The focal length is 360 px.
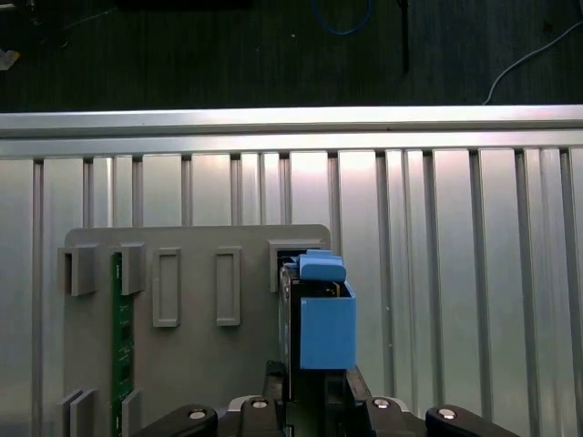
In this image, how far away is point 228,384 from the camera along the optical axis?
275 millimetres

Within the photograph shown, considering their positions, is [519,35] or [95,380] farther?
[519,35]

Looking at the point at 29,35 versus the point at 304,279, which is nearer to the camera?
the point at 304,279

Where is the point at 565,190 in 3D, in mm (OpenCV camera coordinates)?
(234, -28, 304)

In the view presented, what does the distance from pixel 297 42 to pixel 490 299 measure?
41.91 inches

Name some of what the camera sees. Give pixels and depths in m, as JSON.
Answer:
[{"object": "green memory stick", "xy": [117, 346], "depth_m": 0.251}]

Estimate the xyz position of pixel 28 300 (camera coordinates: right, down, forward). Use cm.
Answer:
(-20.6, 6.1, 27.9)

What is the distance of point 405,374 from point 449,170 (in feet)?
0.561

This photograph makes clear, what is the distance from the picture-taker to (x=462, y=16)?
118.3 centimetres

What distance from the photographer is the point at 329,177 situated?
0.296 meters

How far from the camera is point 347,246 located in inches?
11.48

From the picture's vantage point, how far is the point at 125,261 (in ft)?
0.833

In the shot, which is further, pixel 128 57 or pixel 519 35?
pixel 519 35

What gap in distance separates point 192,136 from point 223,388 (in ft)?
0.659

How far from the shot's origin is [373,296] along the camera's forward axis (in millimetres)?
291

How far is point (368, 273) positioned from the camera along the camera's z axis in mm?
291

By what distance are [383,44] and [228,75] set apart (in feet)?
1.665

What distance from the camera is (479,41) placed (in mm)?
1183
